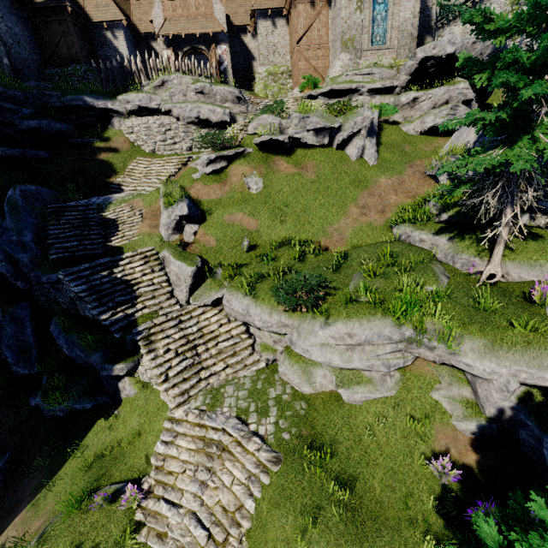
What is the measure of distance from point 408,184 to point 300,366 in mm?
12138

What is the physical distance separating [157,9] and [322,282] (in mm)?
30094

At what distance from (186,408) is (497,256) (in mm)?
11293

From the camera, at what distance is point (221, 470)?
307 inches

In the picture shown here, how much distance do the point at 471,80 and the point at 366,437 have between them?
10.8 meters

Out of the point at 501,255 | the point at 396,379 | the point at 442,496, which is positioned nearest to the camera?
the point at 442,496

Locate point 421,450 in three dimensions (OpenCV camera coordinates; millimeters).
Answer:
(3750, 4489, 6957)

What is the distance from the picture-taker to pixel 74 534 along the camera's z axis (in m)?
7.58

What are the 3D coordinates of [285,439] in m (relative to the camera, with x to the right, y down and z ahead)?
(0.33, 4.78, 7.90)

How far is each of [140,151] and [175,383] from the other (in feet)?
59.1

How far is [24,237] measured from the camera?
13188mm

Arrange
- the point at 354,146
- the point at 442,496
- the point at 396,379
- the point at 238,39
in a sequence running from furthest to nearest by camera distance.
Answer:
the point at 238,39
the point at 354,146
the point at 396,379
the point at 442,496

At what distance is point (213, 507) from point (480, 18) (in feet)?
46.8

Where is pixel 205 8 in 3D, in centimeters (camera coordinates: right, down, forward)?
(-604, -2359, 2431)

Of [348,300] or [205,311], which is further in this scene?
[205,311]

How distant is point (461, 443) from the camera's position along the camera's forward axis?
688cm

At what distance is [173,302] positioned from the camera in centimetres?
1224

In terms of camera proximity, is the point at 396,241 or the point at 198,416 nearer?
the point at 198,416

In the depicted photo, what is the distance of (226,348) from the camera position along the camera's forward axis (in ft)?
36.1

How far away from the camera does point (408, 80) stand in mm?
19562

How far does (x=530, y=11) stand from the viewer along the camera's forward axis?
6.05 metres

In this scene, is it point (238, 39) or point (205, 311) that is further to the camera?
point (238, 39)

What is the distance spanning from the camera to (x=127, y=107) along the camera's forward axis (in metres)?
19.8
